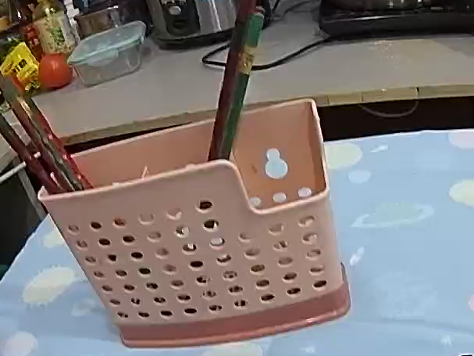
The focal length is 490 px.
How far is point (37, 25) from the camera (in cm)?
93.7
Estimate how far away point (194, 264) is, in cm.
31.5
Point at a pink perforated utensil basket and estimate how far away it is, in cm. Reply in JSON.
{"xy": [194, 252], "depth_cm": 30.5}
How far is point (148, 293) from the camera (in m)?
0.331
